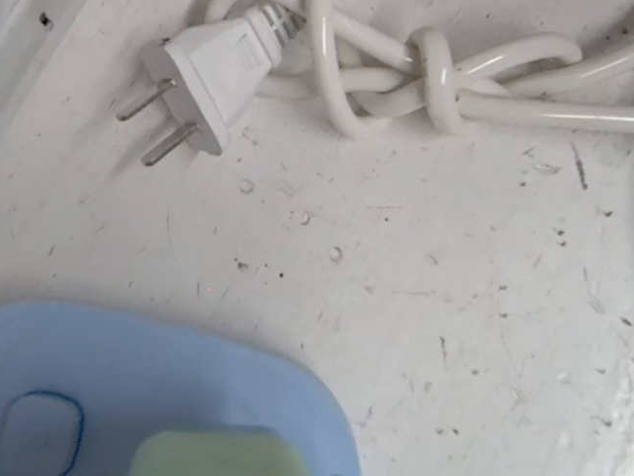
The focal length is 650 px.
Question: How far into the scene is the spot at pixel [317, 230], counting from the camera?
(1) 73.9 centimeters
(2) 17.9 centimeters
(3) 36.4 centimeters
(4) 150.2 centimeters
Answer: 2

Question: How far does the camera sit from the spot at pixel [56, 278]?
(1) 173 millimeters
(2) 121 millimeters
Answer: 1

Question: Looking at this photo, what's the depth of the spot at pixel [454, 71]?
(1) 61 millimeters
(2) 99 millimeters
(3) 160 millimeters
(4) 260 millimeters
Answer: 3

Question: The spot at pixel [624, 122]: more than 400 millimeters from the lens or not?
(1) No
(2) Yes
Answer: 1

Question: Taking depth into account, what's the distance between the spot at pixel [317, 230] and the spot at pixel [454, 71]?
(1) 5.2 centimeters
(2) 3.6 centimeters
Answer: 1

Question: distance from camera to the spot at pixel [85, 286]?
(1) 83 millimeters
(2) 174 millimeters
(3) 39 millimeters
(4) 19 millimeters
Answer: 2

